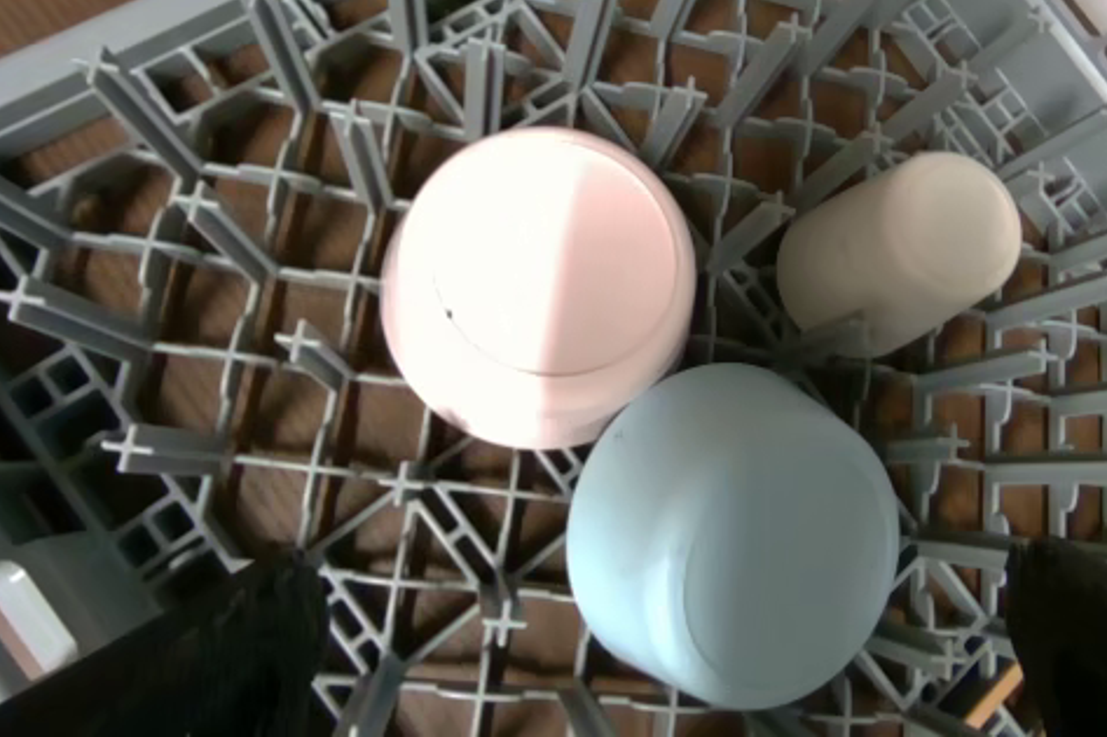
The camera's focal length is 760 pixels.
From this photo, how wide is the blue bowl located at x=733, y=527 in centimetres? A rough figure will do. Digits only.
11
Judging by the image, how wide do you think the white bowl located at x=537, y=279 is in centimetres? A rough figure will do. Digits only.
11
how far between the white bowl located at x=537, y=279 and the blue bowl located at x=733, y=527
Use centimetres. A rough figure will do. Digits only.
10
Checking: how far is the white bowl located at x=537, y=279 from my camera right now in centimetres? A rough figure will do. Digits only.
25
